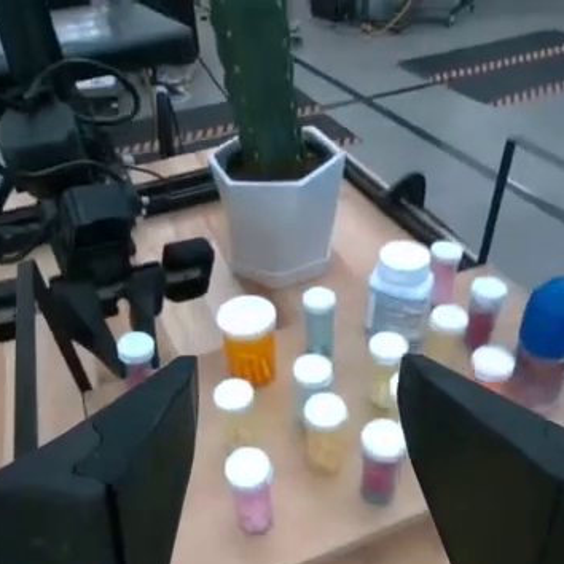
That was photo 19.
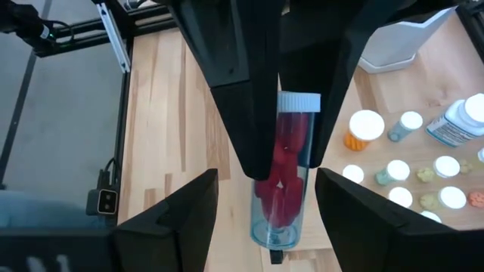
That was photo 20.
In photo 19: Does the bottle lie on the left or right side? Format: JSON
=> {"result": "right"}
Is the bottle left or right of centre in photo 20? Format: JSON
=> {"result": "right"}
